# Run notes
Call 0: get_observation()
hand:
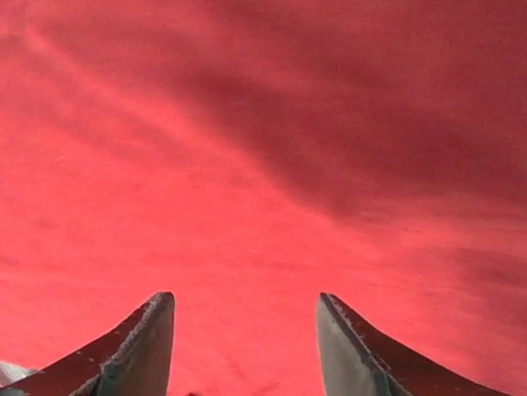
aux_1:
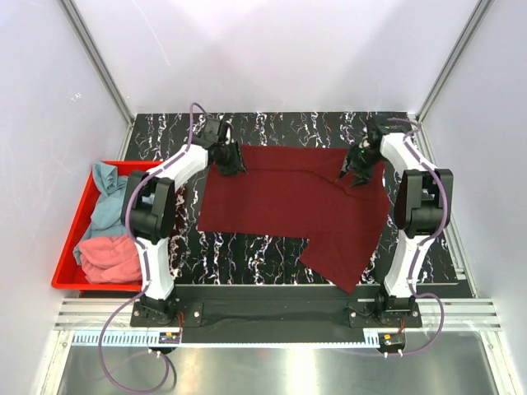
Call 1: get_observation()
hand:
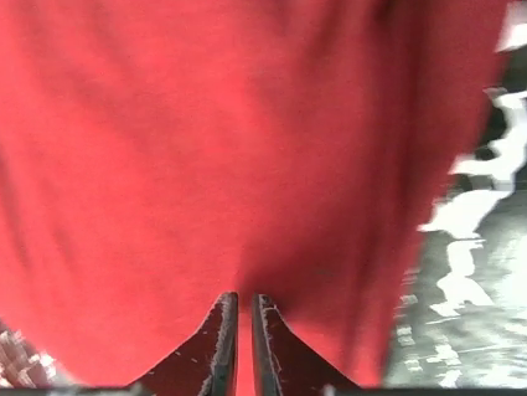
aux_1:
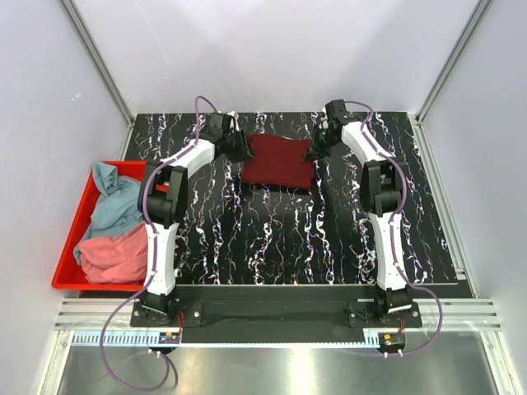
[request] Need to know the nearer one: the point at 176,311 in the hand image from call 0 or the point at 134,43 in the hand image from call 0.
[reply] Out of the point at 176,311 in the hand image from call 0 and the point at 134,43 in the hand image from call 0, closest to the camera is the point at 134,43 in the hand image from call 0.
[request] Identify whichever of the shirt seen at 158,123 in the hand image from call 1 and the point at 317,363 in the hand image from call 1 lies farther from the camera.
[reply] When the shirt seen at 158,123 in the hand image from call 1 and the point at 317,363 in the hand image from call 1 are compared by camera distance, the farther is the shirt seen at 158,123 in the hand image from call 1.
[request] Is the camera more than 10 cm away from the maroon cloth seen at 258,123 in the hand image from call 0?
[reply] yes
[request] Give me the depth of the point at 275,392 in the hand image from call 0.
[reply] The photo places the point at 275,392 in the hand image from call 0 at a depth of 28.0 cm.
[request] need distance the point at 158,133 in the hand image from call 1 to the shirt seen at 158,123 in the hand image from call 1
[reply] A string stretched from the point at 158,133 in the hand image from call 1 to the shirt seen at 158,123 in the hand image from call 1 would measure 0.4 cm.
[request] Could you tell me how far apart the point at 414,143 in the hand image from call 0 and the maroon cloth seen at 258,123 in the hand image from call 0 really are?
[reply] The point at 414,143 in the hand image from call 0 and the maroon cloth seen at 258,123 in the hand image from call 0 sit about 5.5 cm from each other.
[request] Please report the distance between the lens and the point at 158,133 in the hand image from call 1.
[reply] The point at 158,133 in the hand image from call 1 lies at roughly 16.5 cm from the camera.
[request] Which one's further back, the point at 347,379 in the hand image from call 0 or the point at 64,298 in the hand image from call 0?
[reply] Comparing the point at 64,298 in the hand image from call 0 and the point at 347,379 in the hand image from call 0, the more distant object is the point at 64,298 in the hand image from call 0.
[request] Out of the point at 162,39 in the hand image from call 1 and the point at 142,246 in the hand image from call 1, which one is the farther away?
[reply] In terms of distance to the camera, between the point at 162,39 in the hand image from call 1 and the point at 142,246 in the hand image from call 1 the larger belongs to the point at 142,246 in the hand image from call 1.
